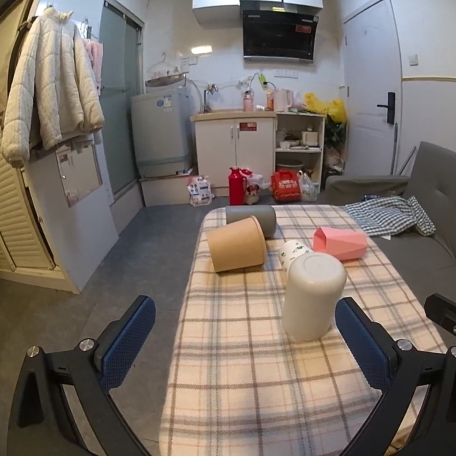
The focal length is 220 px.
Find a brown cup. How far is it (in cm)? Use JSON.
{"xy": [237, 245], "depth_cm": 35.4}
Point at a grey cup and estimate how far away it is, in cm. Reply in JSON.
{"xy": [266, 219], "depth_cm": 44.9}
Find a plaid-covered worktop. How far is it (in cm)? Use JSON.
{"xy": [253, 367], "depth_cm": 23.4}
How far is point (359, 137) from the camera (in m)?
1.739
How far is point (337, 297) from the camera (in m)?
0.228
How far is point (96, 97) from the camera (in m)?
0.728
